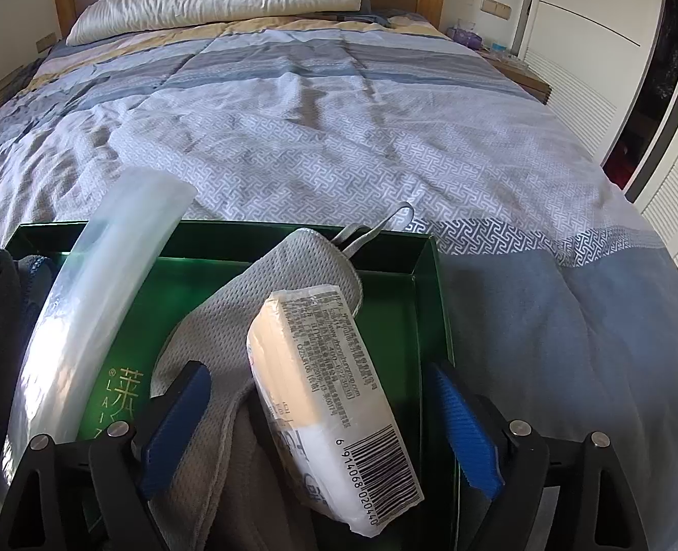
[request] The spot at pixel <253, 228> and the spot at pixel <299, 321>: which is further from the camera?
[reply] The spot at pixel <253, 228>
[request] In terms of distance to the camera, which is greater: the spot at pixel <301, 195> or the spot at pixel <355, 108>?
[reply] The spot at pixel <355, 108>
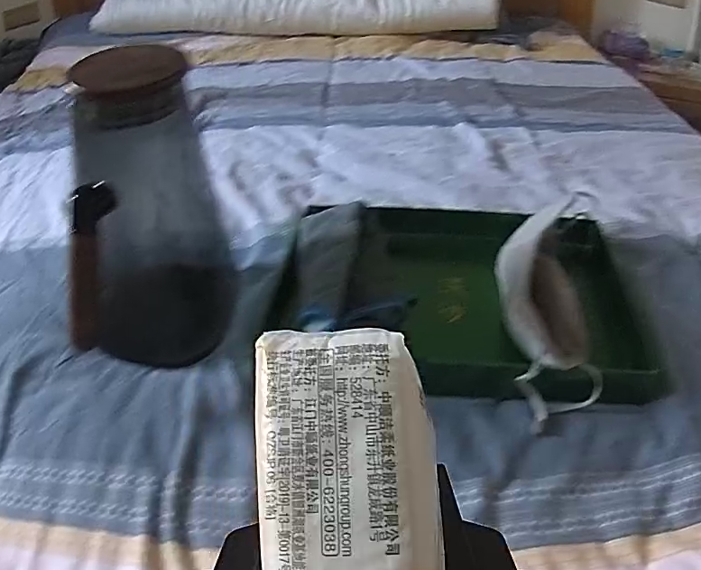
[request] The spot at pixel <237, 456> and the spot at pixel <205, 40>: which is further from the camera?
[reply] The spot at pixel <205, 40>
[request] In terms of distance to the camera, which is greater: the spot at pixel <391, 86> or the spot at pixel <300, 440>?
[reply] The spot at pixel <391, 86>
